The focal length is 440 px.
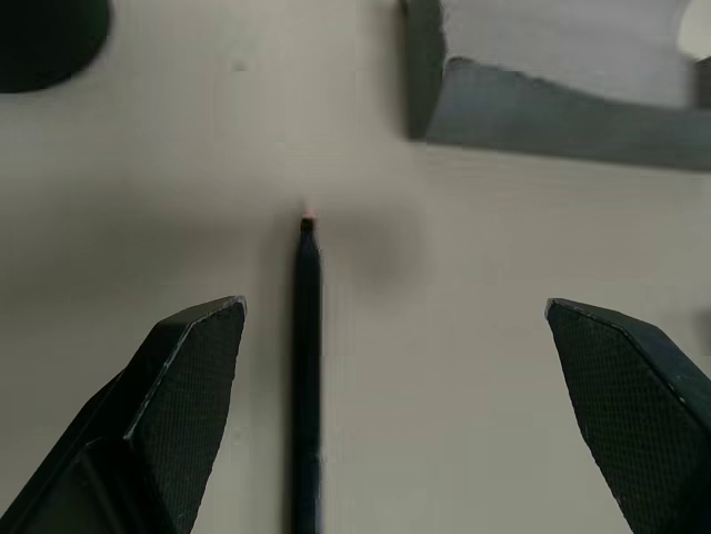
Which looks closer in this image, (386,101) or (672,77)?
(386,101)

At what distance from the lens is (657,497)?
6.5 centimetres

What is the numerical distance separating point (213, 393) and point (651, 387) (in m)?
0.07

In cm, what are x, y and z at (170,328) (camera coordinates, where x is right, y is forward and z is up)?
(-3.2, 7.5, -1.0)

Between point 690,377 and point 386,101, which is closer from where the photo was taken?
point 690,377

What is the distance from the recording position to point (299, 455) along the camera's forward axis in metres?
0.13

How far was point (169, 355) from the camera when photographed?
6.8 cm

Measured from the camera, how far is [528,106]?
0.510 feet

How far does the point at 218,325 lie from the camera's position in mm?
88

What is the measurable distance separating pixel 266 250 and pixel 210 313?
6.2 centimetres

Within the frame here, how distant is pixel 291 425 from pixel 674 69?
0.835 ft

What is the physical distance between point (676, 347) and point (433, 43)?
0.14m

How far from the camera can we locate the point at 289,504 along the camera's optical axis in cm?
12.8

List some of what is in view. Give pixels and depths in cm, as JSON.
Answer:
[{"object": "marker", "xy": [306, 357], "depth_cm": 13.7}]

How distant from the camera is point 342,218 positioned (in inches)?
6.08

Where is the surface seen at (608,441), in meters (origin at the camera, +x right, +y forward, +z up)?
(0.045, 0.077, -0.030)

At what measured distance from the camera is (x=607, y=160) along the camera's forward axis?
18.9 cm

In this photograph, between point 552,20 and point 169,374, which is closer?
point 169,374
